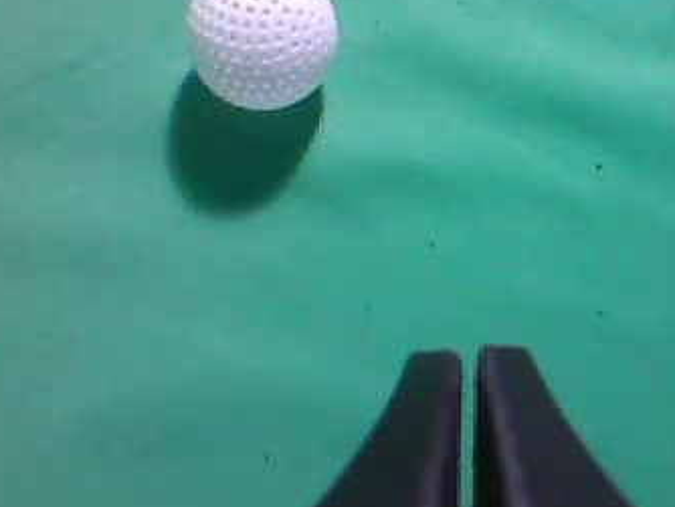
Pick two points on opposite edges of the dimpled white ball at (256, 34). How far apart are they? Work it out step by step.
Physical span ~ 3.6 cm
Edges: (192, 45), (336, 22)
Span in pixels = sqrt((336 - 192)**2 + (45 - 22)**2) = 146 px
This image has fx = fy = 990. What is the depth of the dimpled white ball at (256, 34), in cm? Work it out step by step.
Depth = focal length * physical span / span in pixels = 990 * 3.6 / 146 = 24.4 cm
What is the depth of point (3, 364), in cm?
25.7
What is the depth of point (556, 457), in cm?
9.1
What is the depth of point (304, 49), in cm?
25.3
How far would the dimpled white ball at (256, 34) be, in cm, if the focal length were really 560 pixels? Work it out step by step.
Depth = focal length * physical span / span in pixels = 560 * 3.6 / 146 = 13.8 cm
